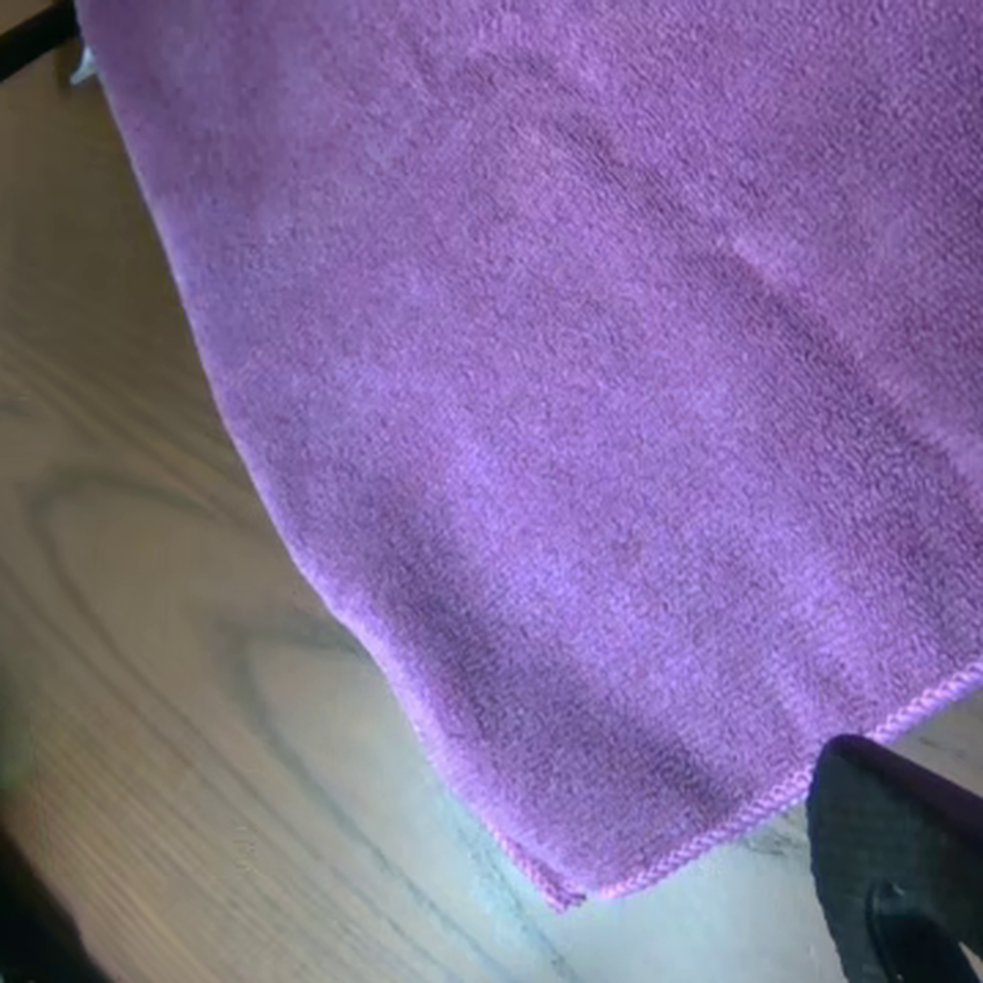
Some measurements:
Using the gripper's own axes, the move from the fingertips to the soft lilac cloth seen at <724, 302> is 2.9 inches right, 1.2 inches up and 4.5 inches forward.
